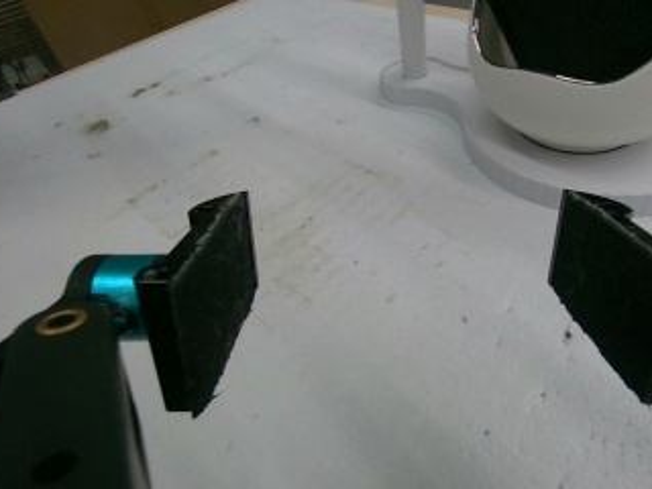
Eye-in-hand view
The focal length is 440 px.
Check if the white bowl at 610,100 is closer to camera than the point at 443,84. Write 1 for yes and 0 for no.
1
